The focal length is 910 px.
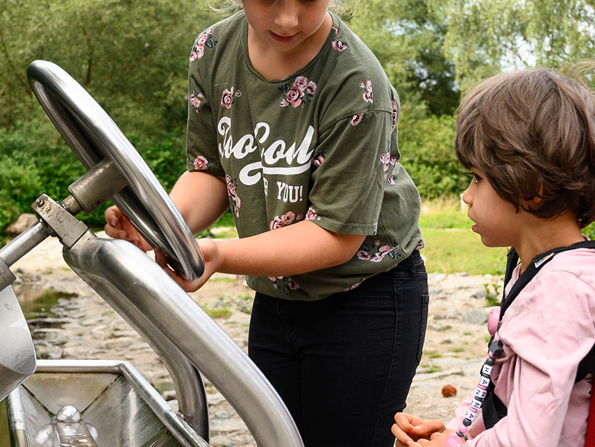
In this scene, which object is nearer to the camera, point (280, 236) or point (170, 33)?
point (280, 236)

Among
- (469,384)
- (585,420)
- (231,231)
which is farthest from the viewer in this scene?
(231,231)

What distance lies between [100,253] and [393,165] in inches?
38.0

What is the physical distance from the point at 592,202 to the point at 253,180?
64 centimetres

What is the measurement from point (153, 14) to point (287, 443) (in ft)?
74.4

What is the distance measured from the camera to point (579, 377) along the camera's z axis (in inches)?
58.7

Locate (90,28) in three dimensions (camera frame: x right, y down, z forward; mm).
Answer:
(-5132, -4836, 22302)

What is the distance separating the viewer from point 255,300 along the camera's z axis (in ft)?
6.79

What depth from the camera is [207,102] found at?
2003 mm

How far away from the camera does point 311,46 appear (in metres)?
1.82

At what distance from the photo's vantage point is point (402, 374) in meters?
1.95

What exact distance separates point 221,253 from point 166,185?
21995mm

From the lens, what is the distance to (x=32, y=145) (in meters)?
23.6

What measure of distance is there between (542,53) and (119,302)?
2227 centimetres

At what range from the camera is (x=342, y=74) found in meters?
1.76

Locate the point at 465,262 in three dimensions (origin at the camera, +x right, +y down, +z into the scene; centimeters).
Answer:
(194, 46, 1091)

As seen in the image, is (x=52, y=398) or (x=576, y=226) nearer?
(x=576, y=226)

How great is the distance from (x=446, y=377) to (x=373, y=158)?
3882 millimetres

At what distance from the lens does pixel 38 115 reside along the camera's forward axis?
23718 millimetres

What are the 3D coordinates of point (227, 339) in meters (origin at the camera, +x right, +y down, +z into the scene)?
(-0.08, 0.13, 1.04)

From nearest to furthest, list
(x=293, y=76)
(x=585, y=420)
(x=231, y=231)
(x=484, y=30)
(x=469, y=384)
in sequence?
1. (x=585, y=420)
2. (x=293, y=76)
3. (x=469, y=384)
4. (x=231, y=231)
5. (x=484, y=30)

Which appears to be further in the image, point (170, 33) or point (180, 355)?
point (170, 33)

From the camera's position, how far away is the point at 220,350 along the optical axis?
3.31 feet
